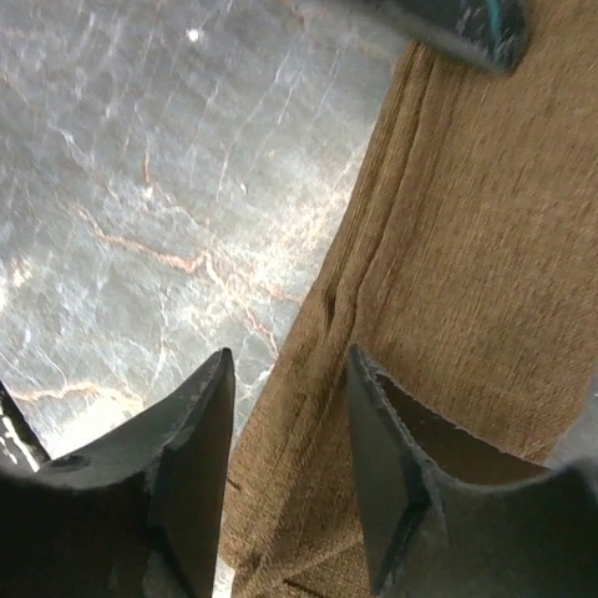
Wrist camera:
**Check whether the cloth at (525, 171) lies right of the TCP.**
yes

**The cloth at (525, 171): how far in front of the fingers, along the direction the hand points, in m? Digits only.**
0.041

